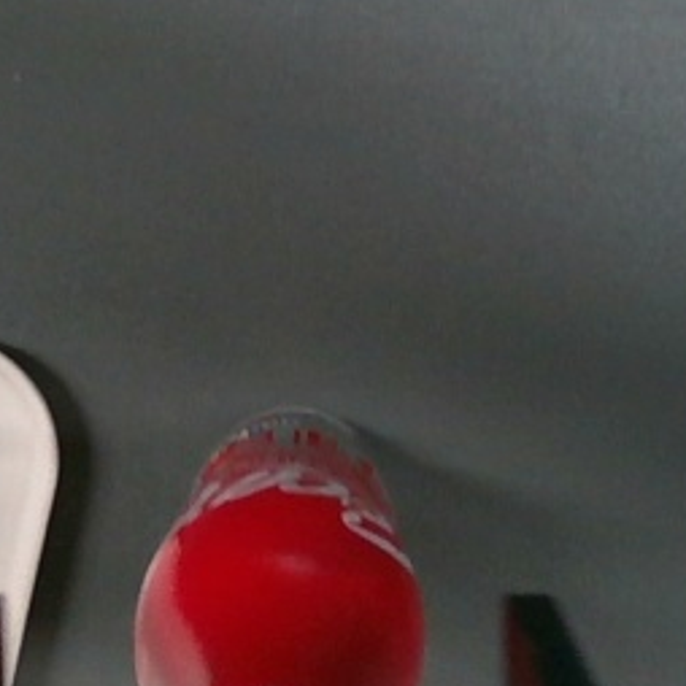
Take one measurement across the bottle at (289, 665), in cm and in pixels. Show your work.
Physical span ≈ 4.9 cm
Edge pixels: (136, 665), (419, 665)
Span in pixels = 419 - 136 = 283 px
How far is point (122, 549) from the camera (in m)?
0.29
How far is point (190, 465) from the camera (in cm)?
28.7
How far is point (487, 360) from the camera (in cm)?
29.0
